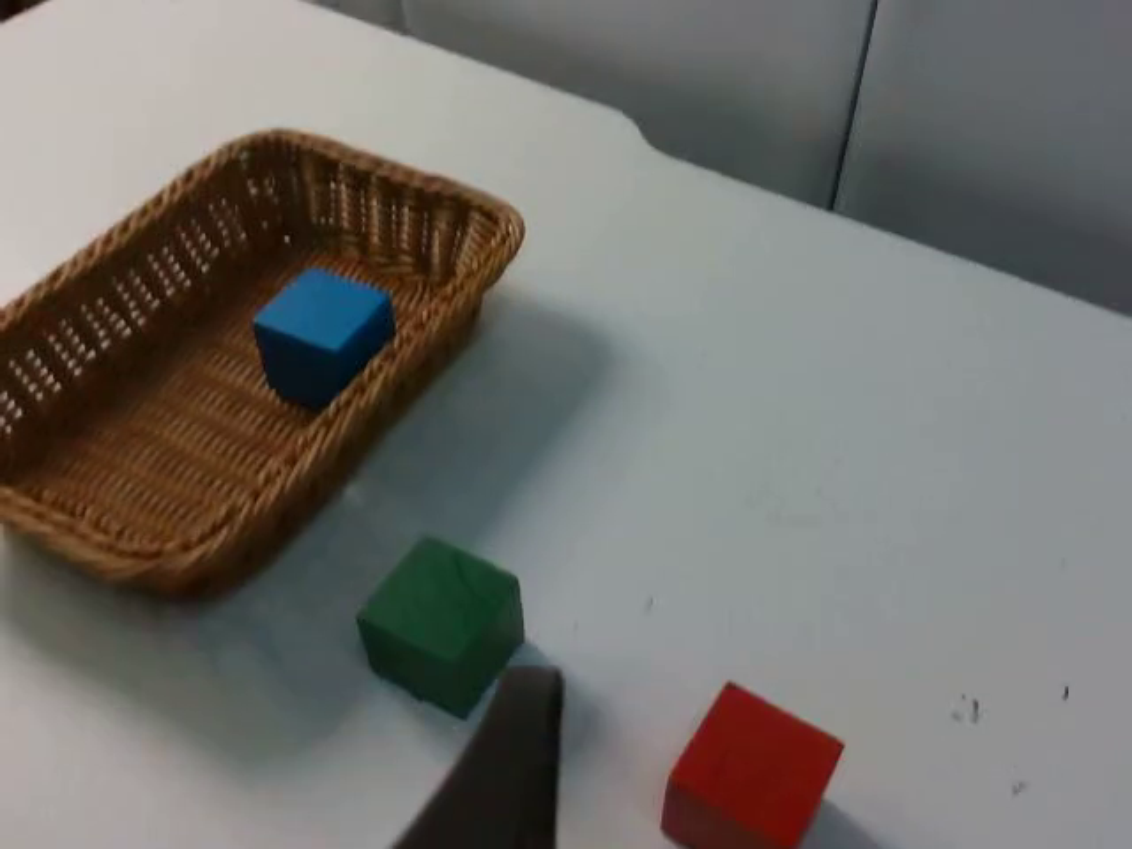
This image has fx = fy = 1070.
Operator: From the green cube at (443, 623), in which camera directions and by how much does the red cube at (749, 779) lie? Left/right, up/down, forward/back please. [millimeters] A rough figure will do. Count right and up and forward as positive.
Robot: [+115, -48, -45]
Operator: Down or up in the picture: which way must the basket at (154, 464) go to end up at the green cube at (443, 623)?
Robot: down
Operator: Horizontally in the image, is the green cube at (443, 623) on the left or the right of the basket at (154, 464)?
Robot: right
Operator: From this view, does the green cube at (443, 623) appear narrower than 100 millimetres? Return a boolean.
Robot: true
Operator: In this photo, would you say the blue cube at (328, 322) is down or up from the red cube at (749, 779)?
Robot: up
